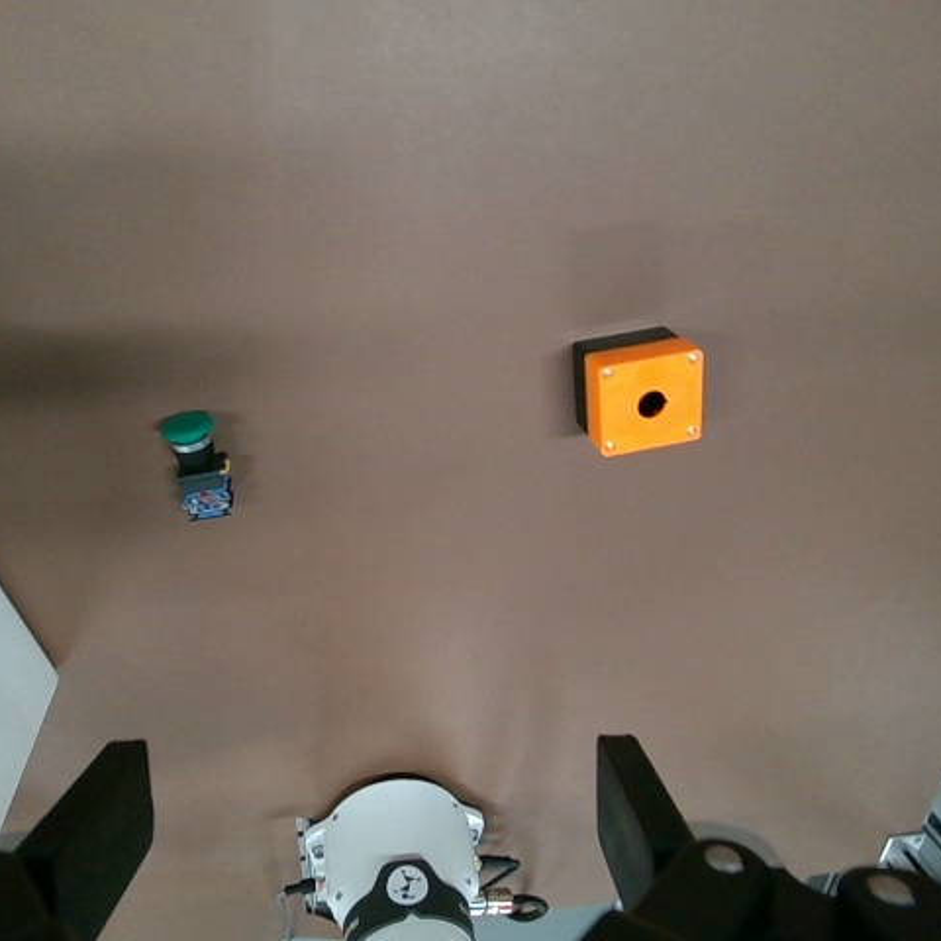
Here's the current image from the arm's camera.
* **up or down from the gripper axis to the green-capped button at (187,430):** up
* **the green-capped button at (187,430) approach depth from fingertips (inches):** 15.6
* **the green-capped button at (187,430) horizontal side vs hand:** left
